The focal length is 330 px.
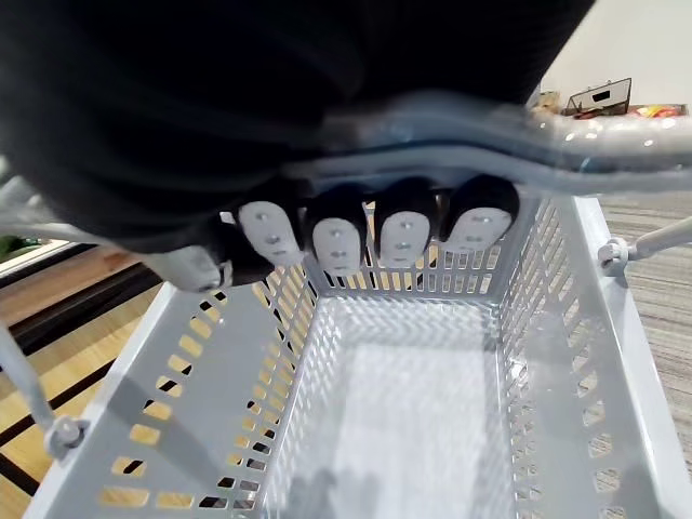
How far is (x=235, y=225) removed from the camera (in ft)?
0.303

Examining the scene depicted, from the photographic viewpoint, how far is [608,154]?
66mm

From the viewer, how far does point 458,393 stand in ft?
1.074

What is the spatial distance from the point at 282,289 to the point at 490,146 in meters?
0.293

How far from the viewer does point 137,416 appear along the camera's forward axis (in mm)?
176

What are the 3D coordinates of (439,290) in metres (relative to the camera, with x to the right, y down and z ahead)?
(0.123, 0.022, 0.399)

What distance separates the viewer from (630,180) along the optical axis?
0.066m

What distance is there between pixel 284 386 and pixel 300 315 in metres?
0.082

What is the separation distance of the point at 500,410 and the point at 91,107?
35.3 cm

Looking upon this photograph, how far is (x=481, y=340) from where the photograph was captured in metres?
0.356

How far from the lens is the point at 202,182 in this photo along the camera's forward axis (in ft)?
0.208

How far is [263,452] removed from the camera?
0.291 metres

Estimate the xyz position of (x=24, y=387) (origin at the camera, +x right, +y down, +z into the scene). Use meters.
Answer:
(-0.159, 0.059, 0.164)

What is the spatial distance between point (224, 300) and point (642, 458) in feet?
0.789

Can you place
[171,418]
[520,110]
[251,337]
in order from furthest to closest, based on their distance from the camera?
[251,337]
[171,418]
[520,110]

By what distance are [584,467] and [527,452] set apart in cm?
11.1

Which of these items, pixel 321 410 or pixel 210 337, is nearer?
pixel 210 337

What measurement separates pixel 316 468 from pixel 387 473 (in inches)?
2.57

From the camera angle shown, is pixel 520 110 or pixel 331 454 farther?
pixel 331 454

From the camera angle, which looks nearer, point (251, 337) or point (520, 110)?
point (520, 110)

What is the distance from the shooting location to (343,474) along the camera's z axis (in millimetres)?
300

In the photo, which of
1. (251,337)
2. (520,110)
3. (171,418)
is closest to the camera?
(520,110)

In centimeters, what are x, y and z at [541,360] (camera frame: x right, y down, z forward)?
(14.3, 6.3, 23.3)
